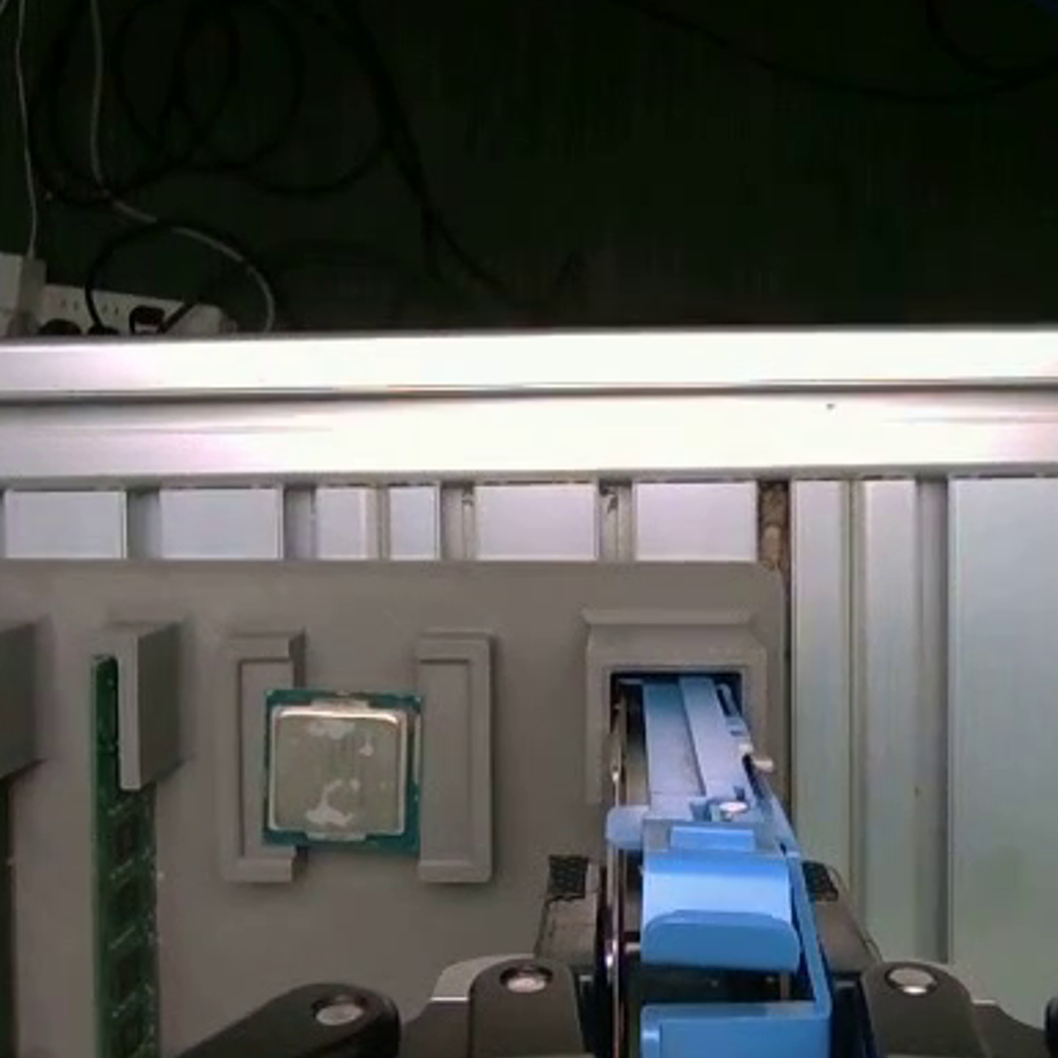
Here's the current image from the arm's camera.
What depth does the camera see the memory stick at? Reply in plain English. Roughly 9.8 inches.
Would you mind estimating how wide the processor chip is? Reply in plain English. Maybe 1.4 inches.
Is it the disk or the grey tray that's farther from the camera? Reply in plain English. The grey tray.
